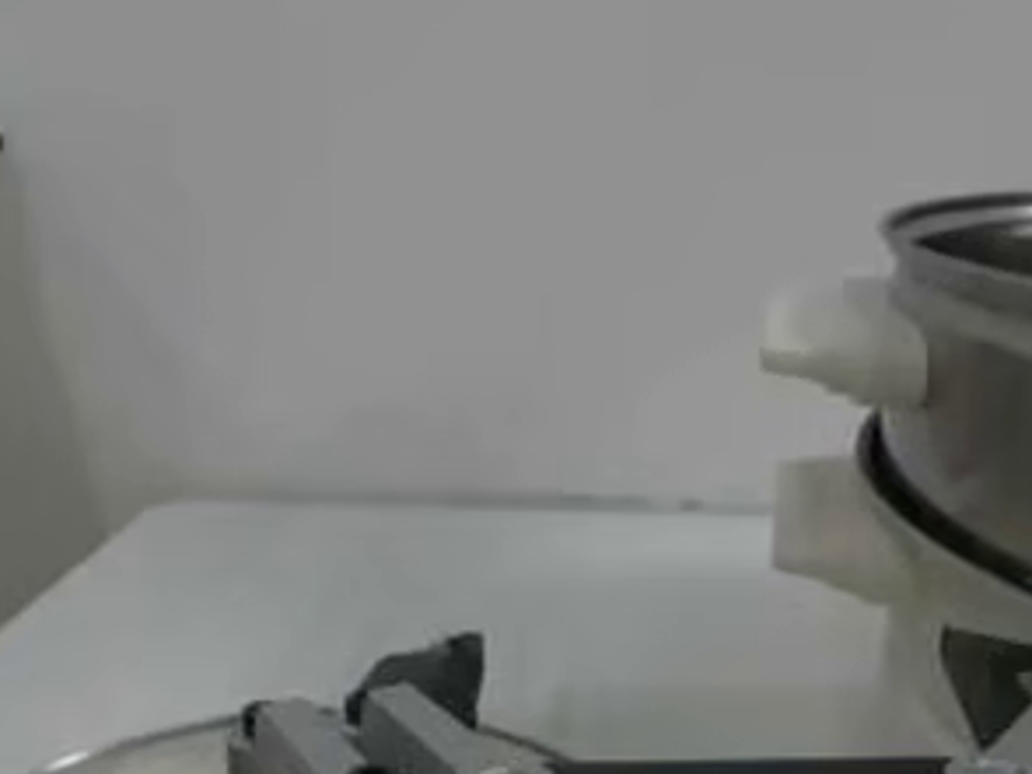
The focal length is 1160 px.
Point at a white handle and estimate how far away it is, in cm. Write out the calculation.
Location: (844, 341)
Endpoints: (764, 343), (925, 343)
Span in pixels = 925 - 764 = 161 px
Physical span ≈ 4.5 cm
Distance from the camera = focal length × physical span / span in pixels = 1160 × 4.5 / 161 = 32.4 cm
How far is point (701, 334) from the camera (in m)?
0.701
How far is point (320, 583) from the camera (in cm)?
62.7
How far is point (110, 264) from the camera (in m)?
0.715
